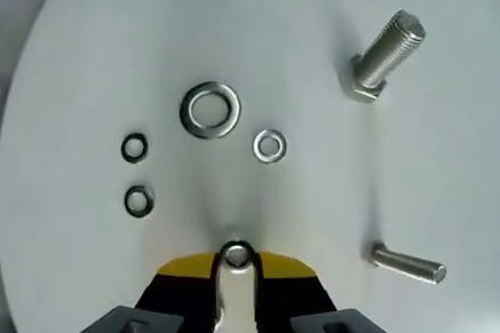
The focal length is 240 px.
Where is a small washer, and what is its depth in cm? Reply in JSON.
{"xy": [268, 134], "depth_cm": 14.1}
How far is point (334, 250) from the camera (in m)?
0.124
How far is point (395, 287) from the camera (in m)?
0.115
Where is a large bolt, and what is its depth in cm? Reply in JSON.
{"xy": [403, 34], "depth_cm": 8.3}
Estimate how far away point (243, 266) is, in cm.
12.4
